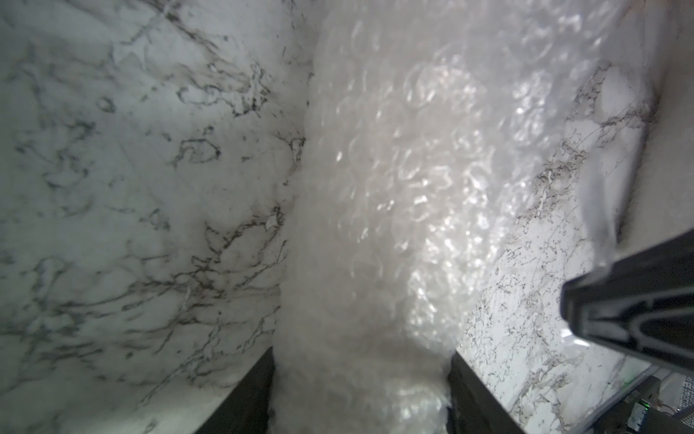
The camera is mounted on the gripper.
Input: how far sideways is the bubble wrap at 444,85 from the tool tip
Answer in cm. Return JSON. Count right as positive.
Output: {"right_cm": 2}
